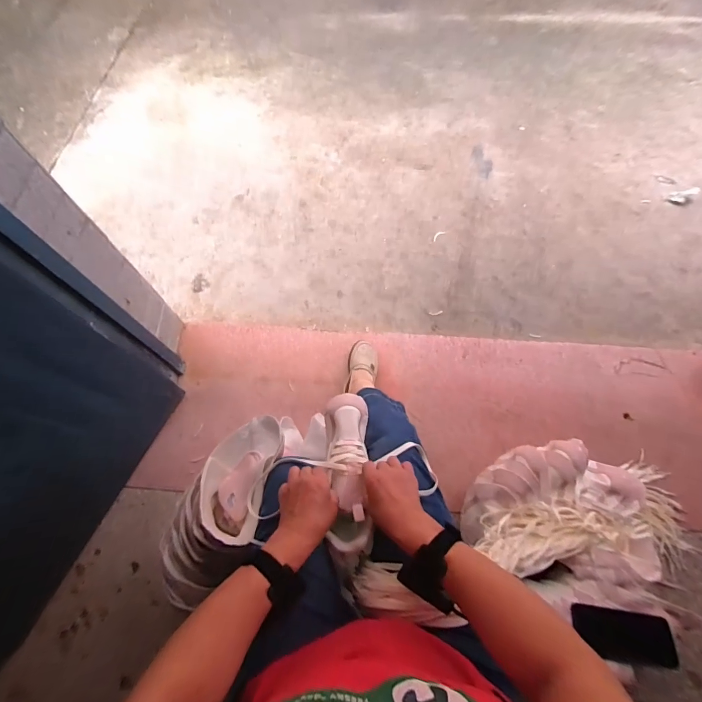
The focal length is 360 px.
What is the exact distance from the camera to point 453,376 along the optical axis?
106.3cm

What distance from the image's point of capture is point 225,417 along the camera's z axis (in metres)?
1.000

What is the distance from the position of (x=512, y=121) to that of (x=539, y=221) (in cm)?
70.0

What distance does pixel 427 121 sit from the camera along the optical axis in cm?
169.7

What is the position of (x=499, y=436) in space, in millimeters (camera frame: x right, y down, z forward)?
(404, 236, 996)

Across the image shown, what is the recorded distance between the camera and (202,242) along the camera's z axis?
4.376ft

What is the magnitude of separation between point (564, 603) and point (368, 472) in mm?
571

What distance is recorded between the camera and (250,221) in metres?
1.396

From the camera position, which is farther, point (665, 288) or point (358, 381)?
point (665, 288)

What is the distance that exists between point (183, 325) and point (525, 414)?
1.042 meters

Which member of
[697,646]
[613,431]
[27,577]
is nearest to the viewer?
[27,577]

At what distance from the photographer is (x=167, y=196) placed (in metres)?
1.450

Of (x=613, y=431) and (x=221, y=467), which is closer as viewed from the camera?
(x=221, y=467)

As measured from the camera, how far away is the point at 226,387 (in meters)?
1.046

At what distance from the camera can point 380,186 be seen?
4.837ft

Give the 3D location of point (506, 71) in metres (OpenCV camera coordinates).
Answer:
(0.799, -1.442, 1.867)

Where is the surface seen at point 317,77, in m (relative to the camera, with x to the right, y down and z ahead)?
(-0.177, -1.404, 1.838)

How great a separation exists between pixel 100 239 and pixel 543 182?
1580 millimetres

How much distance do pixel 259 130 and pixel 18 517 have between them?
1.711 meters

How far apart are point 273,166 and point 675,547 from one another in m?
1.814

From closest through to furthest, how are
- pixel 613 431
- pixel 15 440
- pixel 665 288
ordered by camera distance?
pixel 15 440
pixel 613 431
pixel 665 288

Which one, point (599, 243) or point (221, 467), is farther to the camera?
point (599, 243)

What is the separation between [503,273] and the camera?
4.120ft
